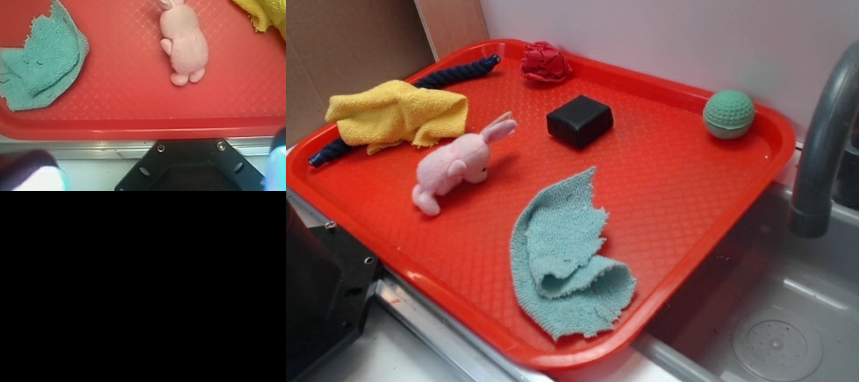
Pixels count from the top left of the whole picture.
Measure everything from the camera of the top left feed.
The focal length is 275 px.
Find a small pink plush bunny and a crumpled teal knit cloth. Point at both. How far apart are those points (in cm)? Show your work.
Small pink plush bunny: pixel (182, 36), depth ≈ 24.9 cm
Crumpled teal knit cloth: pixel (39, 57), depth ≈ 27.0 cm
Offset in the image plane ≈ 14.3 cm
Depth offset = 27.0 - 24.9 = 2.1 cm
Distance = √(offset in the image plane² + depth offset²) = √(14.3² + 2.1²) = 14.5 cm
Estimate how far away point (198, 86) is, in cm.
28.2
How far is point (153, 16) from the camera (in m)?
0.286
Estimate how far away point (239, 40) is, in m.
0.286
